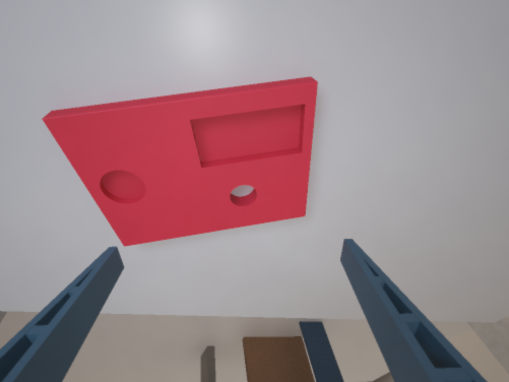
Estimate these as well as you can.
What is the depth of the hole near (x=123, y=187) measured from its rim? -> 0.5 centimeters.
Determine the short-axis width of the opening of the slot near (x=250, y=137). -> 3.4 centimeters.
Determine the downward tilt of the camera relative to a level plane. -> 50°.
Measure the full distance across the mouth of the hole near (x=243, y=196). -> 2.1 centimeters.
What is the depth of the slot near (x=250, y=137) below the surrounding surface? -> 0.7 centimeters.
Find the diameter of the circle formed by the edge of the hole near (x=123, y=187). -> 2.9 centimeters.
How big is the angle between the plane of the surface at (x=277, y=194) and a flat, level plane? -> 0°.
